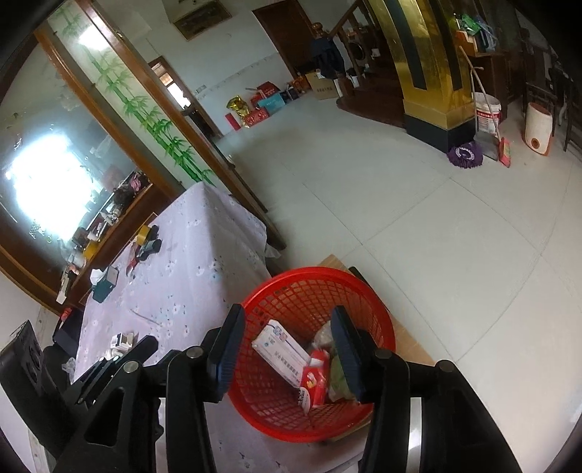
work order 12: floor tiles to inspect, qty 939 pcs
### The spot at pixel column 423, row 362 and the spot at pixel column 365, row 163: which one is nearer to the camera? Format: JSON
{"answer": "spot at pixel column 423, row 362"}

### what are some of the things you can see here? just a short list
basket, packages, table, staircase, bucket, tiled floor

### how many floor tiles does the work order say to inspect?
the work order says to inspect 939 pcs.

### Tell me the distance from the viewpoint to the point at column 280, row 349. I need it in inches. Format: JSON
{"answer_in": 12}

### Taking 75 inches as the threshold, is the spot at pixel column 473, row 193 beyond it from the camera? Format: JSON
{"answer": false}

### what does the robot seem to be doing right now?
it looks like the open gripper is reaching over a basket, maybe to pick up or drop off an item.

### what's the real distance the point at column 280, row 349 to the spot at pixel column 248, row 251
I need it in inches. Format: JSON
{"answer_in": 15}

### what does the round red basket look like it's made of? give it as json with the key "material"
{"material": "plastic"}

